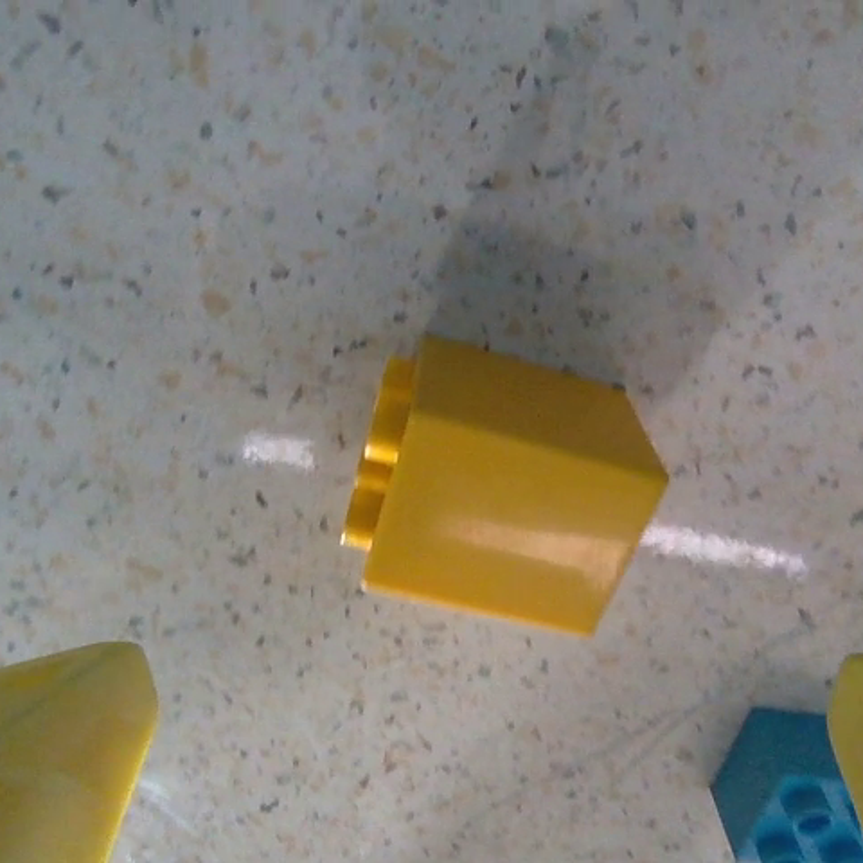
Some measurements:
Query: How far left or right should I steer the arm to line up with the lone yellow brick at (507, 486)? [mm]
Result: 2 millimetres right
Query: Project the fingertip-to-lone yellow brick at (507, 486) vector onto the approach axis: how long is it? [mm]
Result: about 17 millimetres
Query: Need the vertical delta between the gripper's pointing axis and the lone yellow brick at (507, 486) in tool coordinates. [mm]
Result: 21 millimetres up
